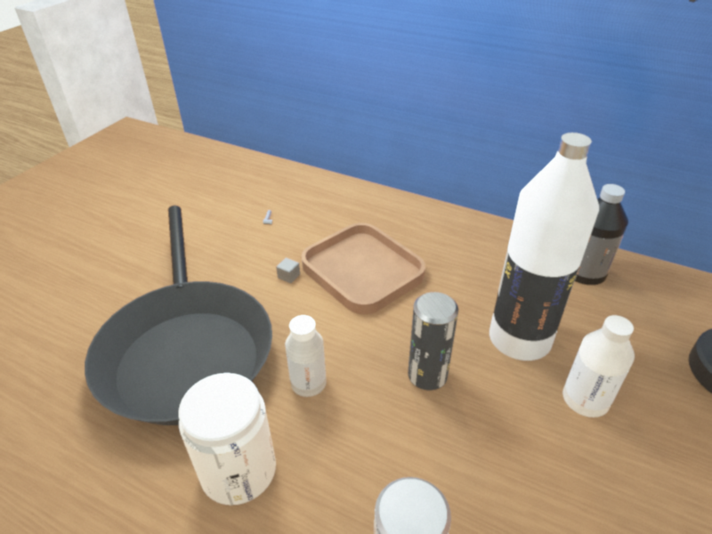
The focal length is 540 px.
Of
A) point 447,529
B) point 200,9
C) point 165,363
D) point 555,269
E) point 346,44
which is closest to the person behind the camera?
point 447,529

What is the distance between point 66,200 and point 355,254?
58.6cm

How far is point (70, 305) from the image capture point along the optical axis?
83.5 cm

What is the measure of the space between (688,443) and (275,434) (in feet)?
1.63

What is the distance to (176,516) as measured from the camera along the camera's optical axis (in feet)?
1.94

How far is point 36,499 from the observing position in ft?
1.99

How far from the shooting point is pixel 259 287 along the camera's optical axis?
863mm

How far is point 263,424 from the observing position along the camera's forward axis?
21.84 inches

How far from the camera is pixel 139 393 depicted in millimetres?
706

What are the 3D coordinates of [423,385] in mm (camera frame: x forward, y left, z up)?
(702, -87, -153)

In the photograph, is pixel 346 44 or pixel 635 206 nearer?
pixel 635 206

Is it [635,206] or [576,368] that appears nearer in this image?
[576,368]

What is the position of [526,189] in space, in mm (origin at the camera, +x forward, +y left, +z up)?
(628, -197, 90)

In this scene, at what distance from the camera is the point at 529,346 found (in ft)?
2.39

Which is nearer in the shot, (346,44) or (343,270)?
(343,270)

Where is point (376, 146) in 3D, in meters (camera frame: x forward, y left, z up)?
(1.262, -0.046, 0.280)

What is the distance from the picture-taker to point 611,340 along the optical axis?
60.9 centimetres

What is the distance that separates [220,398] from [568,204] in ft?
1.38

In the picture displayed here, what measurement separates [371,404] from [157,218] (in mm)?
562

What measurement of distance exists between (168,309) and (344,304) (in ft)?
0.85

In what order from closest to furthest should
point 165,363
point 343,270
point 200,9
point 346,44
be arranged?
1. point 165,363
2. point 343,270
3. point 346,44
4. point 200,9

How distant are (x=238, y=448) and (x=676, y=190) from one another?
35.84 inches

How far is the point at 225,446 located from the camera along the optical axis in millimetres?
526
